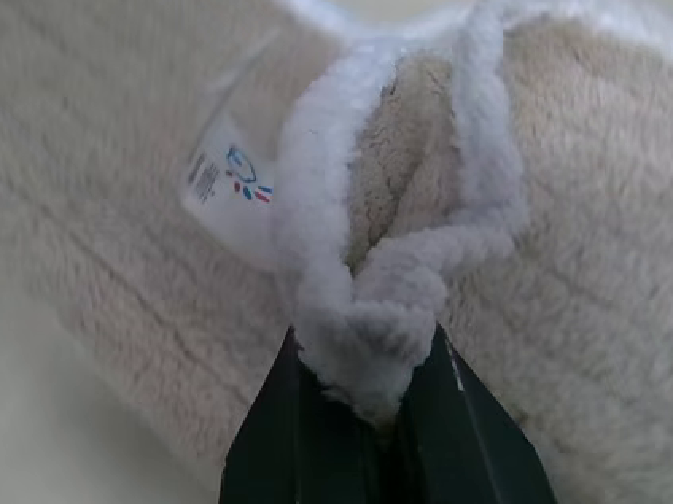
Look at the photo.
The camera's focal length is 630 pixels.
Q: What's the depth to the point at x=29, y=498? Round it.
A: About 4 inches.
Q: Which sits in front relative to the camera, the point at x=199, y=27 or the point at x=322, y=395?
A: The point at x=322, y=395 is in front.
Q: How much distance separates the camera from the point at x=147, y=65? Round it.
A: I'd say 5 inches.
Q: How far away from the viewer does the point at x=186, y=201 sit? Round it.
A: It's 4 inches away.
Q: Work out how far the point at x=664, y=372 is from the camera's viewpoint. Round it.
A: 3 inches, roughly.
